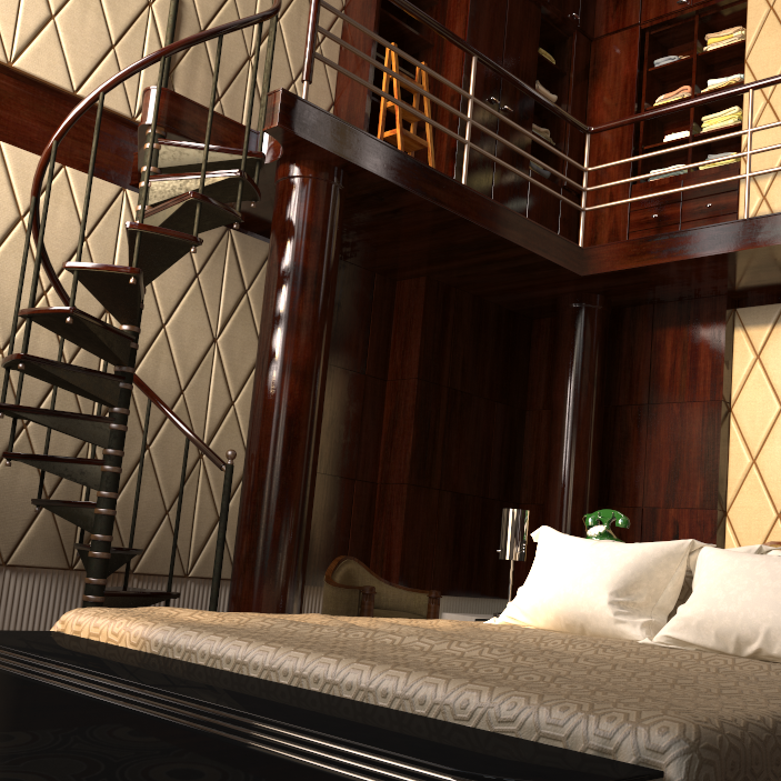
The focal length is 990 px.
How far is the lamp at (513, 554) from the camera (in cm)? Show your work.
Edge pixels: (515, 508), (509, 602)
Physical span ~ 33.7 cm
Span in the image = sqrt((515 - 509)**2 + (602 - 508)**2) = 94 px
Distance from the camera = focal length * physical span / span in the image = 990 * 33.7 / 94 = 354.9 cm
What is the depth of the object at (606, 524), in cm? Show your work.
Edge pixels: (584, 523), (630, 523)
Physical span ~ 16.6 cm
Span in the image = 630 - 584 = 46 px
Distance from the camera = focal length * physical span / span in the image = 990 * 16.6 / 46 = 357.3 cm
